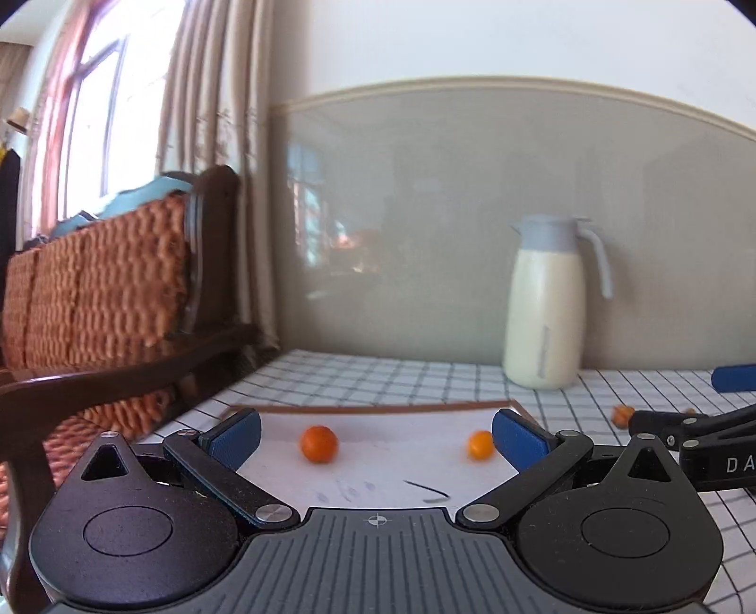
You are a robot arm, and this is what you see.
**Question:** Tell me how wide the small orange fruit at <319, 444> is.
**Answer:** 0.041 m

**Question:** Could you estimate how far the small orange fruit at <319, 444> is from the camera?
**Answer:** 0.347 m

